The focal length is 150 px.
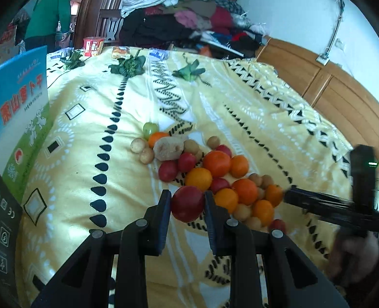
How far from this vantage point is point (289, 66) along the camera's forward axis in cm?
81.8

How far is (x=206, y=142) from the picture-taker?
0.899ft

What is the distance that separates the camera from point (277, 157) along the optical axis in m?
0.306

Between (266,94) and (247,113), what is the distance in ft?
1.086

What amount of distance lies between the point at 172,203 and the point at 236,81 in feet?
2.652

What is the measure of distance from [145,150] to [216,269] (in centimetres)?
17.8

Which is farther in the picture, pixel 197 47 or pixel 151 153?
pixel 197 47

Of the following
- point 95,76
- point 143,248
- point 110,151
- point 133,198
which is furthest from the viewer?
point 95,76

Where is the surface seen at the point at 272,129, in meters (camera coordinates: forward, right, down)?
(0.423, 0.266, -0.077)

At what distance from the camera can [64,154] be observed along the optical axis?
154 millimetres

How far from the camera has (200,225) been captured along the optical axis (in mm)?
162

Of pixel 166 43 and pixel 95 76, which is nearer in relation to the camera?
pixel 95 76

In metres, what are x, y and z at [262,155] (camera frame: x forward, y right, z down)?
(0.291, 0.156, 0.003)

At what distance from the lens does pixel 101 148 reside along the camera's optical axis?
188mm

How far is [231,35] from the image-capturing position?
1044 millimetres

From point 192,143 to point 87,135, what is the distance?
16.7 cm

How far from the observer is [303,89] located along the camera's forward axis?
2.438 feet
